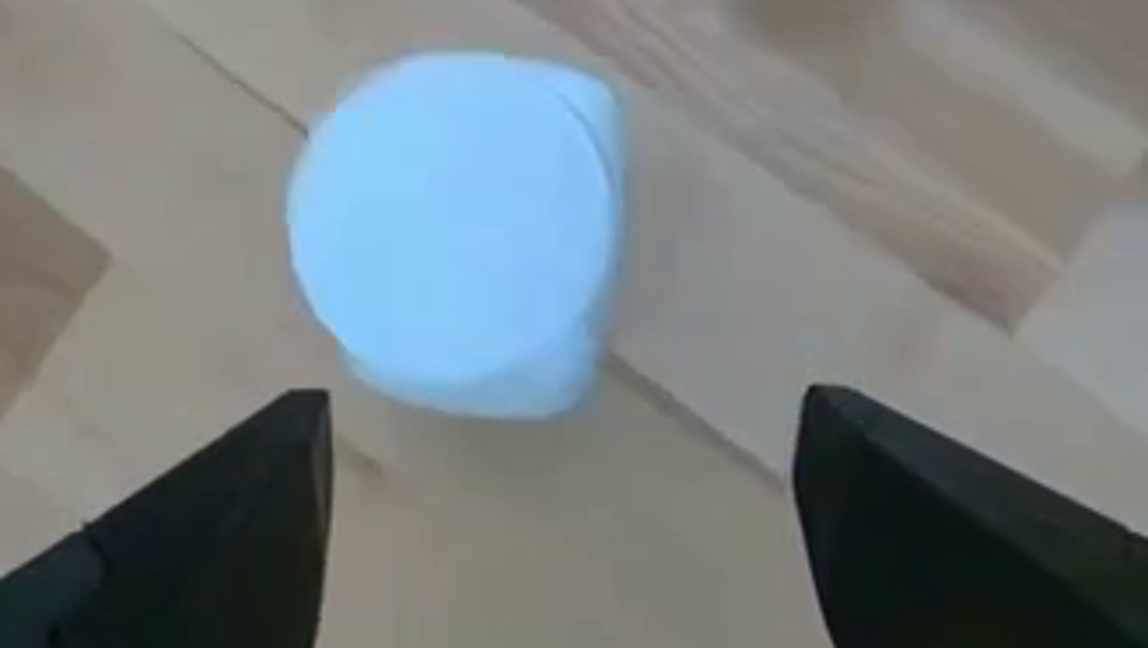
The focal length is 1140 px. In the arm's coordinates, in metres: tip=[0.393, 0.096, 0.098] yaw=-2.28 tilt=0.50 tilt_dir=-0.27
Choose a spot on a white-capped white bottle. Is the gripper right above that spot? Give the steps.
White-capped white bottle: at (456, 236)
Where the gripper would land: (652, 393)
Error right in the picture ~ -0.016 m
Error up in the picture ~ 0.022 m
Picture right, in the arm's axes = (cos(yaw), sin(yaw)) = (cos(-2.28), sin(-2.28)) = (-0.651, -0.759)
Picture up, in the arm's axes = (-sin(yaw), cos(yaw)) = (0.759, -0.651)
Move = error right * picture right + error up * picture up = -0.016 * (-0.651, -0.759) + 0.022 * (0.759, -0.651) = (0.027, -0.002) m
Goal = tip + move = (0.393, 0.096) + (0.027, -0.002) = (0.420, 0.094) m
Distance to move = sqrt(0.027**2 + (-0.002)**2) = 0.027 m
Lined up (within 0.02 m)? 0.027 >= 0.02, so no
